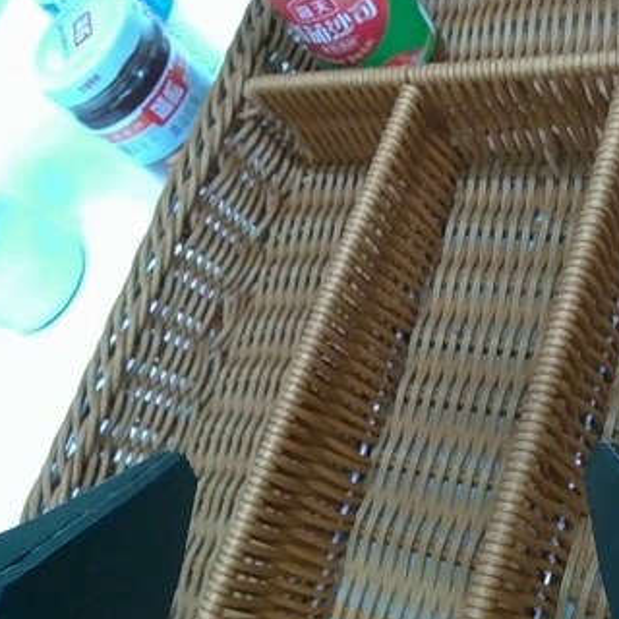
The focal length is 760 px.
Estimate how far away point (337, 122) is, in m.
0.323
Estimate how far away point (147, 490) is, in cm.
12.4
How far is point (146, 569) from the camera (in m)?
0.122
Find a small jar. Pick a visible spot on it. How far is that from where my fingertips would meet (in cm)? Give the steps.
Where the fingertips would meet: pixel (388, 465), depth ≈ 14.9 cm
Small jar: pixel (111, 64), depth ≈ 33.6 cm
Forward = object depth − fingertip depth = 33.6 − 14.9 = 18.7 cm
Right of the fingertips ≈ -13.0 cm
Down from the fingertips ≈ -15.4 cm
Distance = √(forward² + right² + down²) = √(18.7² + (-13.0)² + (-15.4)²) = 27.5 cm
